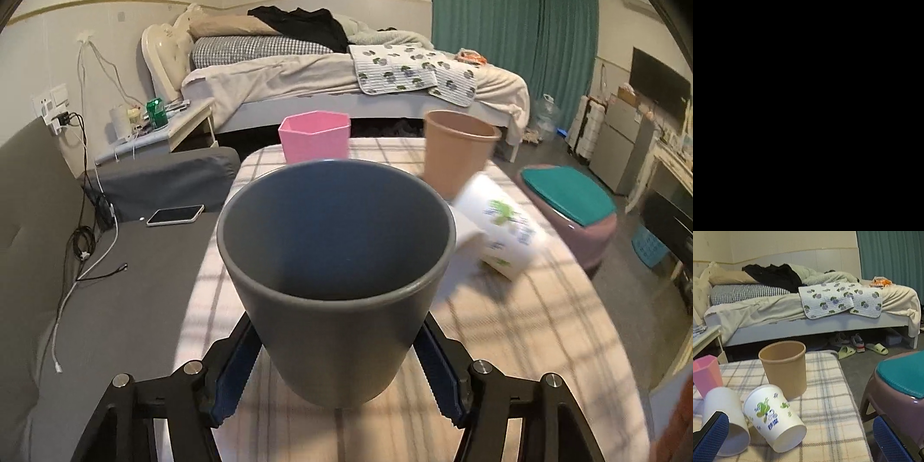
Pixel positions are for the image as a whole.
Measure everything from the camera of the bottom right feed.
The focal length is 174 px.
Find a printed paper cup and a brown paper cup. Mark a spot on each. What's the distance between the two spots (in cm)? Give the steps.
Printed paper cup: pixel (774, 419), depth ≈ 20.4 cm
Brown paper cup: pixel (783, 369), depth ≈ 29.1 cm
Offset in the image plane ≈ 6.0 cm
Depth offset = 29.1 − 20.4 = 8.7 cm
Distance = √(offset in the image plane² + depth offset²) = √(6.0² + 8.7²) = 10.6 cm
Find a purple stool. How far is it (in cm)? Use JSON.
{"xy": [910, 412], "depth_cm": 33.0}
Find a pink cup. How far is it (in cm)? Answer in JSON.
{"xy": [705, 374], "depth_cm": 28.7}
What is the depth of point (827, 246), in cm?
228.5
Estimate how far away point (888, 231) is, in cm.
207.9
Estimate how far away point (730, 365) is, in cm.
49.1
